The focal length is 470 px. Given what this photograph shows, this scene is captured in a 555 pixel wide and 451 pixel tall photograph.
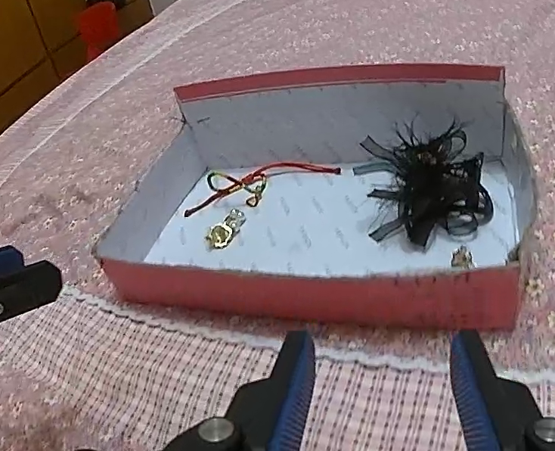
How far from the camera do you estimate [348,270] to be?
293 mm

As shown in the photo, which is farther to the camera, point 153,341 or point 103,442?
point 153,341

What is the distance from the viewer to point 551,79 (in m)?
0.387

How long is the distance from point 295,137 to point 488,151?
0.159 metres

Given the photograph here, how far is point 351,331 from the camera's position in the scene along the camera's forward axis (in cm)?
25.9

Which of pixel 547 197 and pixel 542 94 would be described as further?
pixel 542 94

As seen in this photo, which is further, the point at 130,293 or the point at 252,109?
the point at 252,109

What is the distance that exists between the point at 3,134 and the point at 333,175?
2.301 ft

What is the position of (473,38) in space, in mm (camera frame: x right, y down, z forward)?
(231, -232, 500)

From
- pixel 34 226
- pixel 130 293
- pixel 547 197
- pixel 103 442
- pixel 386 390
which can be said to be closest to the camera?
pixel 386 390

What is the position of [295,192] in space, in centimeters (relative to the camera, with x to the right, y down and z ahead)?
(1.4, -2.6, 37.2)

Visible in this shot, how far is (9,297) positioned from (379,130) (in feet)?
0.938

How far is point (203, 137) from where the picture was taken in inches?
16.53

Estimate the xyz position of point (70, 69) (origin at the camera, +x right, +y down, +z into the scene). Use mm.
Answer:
(-1065, -749, 2072)

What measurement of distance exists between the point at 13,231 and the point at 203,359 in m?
0.331

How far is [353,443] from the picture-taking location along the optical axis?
210mm

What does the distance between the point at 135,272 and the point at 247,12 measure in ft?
2.317

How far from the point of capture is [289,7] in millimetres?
808

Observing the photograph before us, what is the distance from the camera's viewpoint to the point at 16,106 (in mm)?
1849

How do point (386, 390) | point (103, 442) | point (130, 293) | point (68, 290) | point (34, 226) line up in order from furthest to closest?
point (34, 226), point (68, 290), point (130, 293), point (103, 442), point (386, 390)

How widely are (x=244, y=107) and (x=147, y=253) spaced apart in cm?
14.3

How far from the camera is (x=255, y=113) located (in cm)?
38.5

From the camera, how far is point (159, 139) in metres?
0.511
